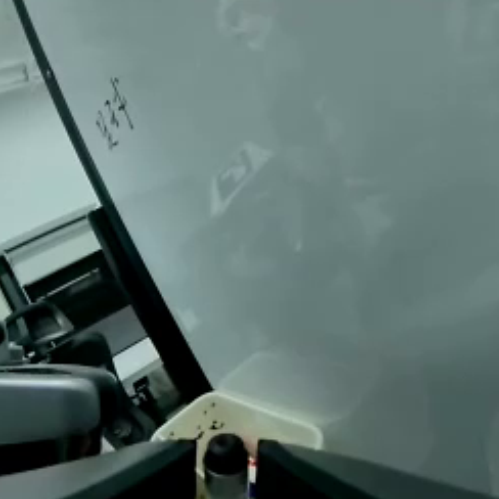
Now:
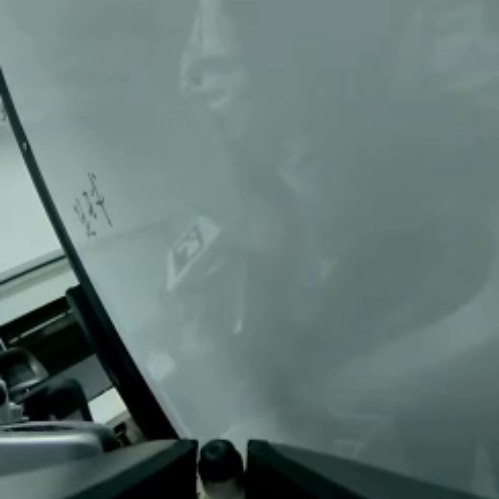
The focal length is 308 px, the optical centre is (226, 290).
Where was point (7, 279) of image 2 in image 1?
[35, 237]
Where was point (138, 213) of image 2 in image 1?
[159, 108]
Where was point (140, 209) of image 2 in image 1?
[161, 103]
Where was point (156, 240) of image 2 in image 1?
[177, 132]
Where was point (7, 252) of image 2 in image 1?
[35, 210]
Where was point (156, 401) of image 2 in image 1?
[175, 324]
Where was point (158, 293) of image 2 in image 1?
[178, 192]
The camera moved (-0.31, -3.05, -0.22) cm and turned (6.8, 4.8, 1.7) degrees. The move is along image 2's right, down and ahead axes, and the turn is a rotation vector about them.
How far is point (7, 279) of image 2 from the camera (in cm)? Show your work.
In image 1: (35, 237)
Lens distortion: too large to triangulate
Estimated depth: about 189.8 cm
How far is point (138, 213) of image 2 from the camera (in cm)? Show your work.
In image 1: (159, 108)
Lens distortion: too large to triangulate
Estimated depth: about 13.1 cm
